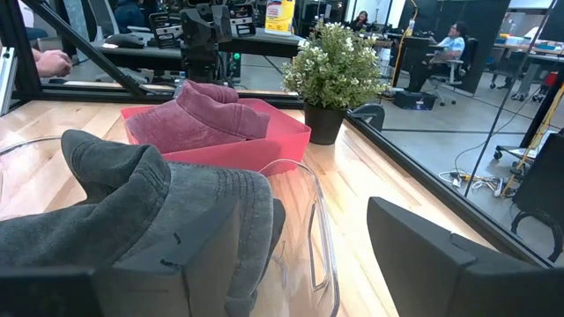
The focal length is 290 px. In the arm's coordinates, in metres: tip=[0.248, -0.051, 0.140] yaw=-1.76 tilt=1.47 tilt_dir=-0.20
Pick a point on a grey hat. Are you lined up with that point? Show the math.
Grey hat: pixel (151, 211)
Spot straight below the gripper: below the image
Error right in the image ≈ -0.086 m
Error up in the image ≈ 0.058 m
Image right, in the arm's axes = (cos(yaw), sin(yaw)) = (cos(-1.76), sin(-1.76)) = (-0.188, -0.982)
Image up, in the arm's axes = (-sin(yaw), cos(yaw)) = (0.982, -0.188)
Move = error right × image right + error up × image up = -0.086 × (-0.188, -0.982) + 0.058 × (0.982, -0.188) = (0.073, 0.074) m
New position = tip + move = (0.248, -0.051) + (0.073, 0.074) = (0.321, 0.023) m
Length of the move = √(0.073² + 0.074²) = 0.104 m
Lined up (within 0.02 m)? 0.104 ≥ 0.02, so no
